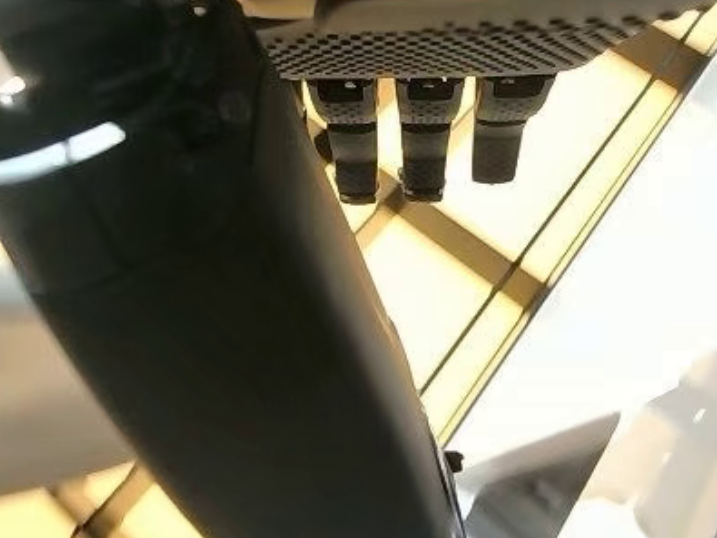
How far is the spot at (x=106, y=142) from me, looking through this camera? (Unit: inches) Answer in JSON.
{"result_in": 1.9}
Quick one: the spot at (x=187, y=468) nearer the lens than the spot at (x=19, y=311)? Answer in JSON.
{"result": true}
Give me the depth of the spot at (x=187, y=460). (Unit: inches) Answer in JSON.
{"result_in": 2.5}
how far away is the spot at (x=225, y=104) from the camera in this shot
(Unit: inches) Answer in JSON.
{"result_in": 2.0}
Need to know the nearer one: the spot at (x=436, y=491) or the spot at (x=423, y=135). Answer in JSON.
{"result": "spot at (x=436, y=491)"}
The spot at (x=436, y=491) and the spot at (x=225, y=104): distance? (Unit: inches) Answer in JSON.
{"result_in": 2.6}
